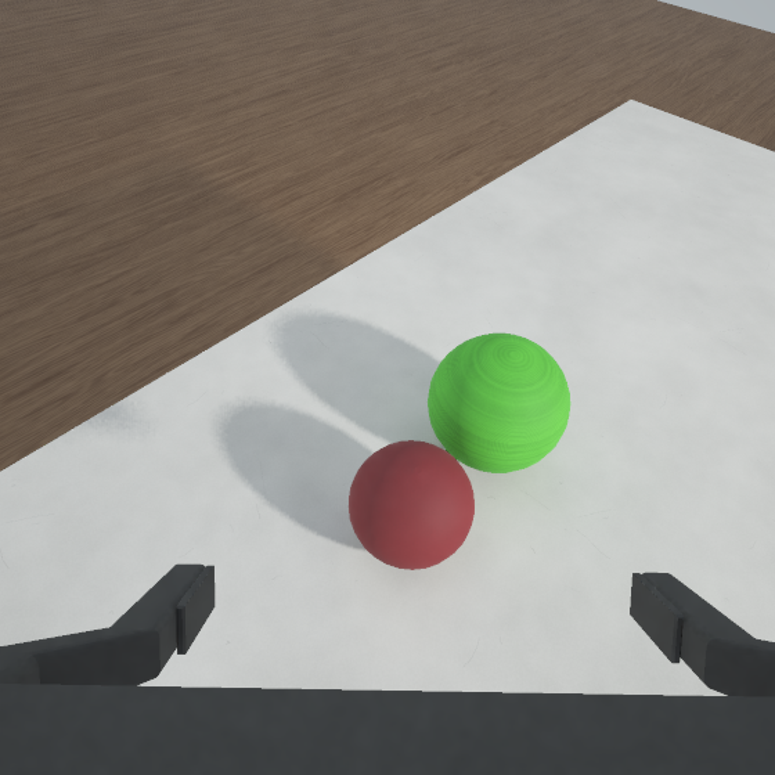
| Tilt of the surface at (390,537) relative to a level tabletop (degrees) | 63° |
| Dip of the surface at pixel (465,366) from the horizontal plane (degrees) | 37° |
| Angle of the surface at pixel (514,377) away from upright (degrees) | 69° |
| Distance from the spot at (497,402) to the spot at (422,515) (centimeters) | 6 cm |
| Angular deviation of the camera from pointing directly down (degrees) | 41° |
